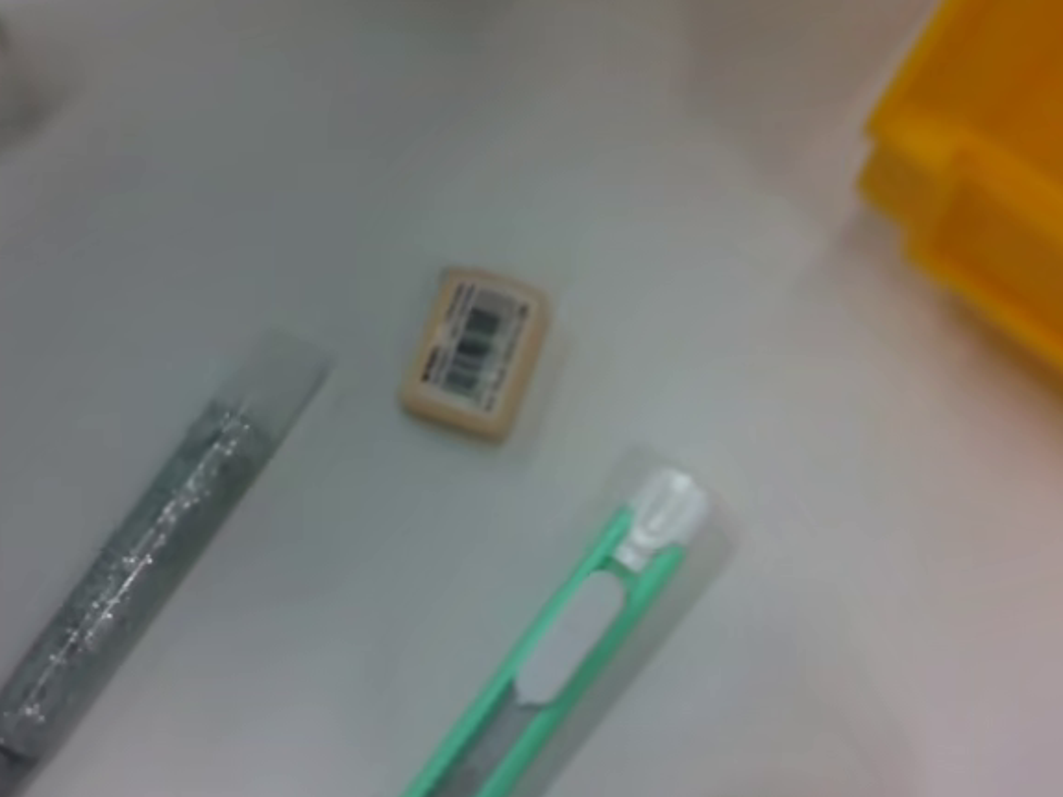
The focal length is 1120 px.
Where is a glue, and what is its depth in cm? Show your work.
Location: (122, 607)
Opposite edges: (80, 577), (148, 626)
Size in the image = √((148 − 80)² + (626 − 577)²) = 84 px
Real size ≈ 1.7 cm
Depth = focal length × real size / size in the image = 1120 × 1.7 / 84 = 22.7 cm
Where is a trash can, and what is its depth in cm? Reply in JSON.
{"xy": [980, 202], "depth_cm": 17.9}
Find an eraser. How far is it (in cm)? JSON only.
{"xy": [472, 352], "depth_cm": 22.3}
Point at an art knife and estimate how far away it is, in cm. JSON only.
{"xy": [546, 683], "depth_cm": 20.6}
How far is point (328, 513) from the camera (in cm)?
22.9
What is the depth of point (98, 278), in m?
0.247
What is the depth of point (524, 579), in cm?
22.2
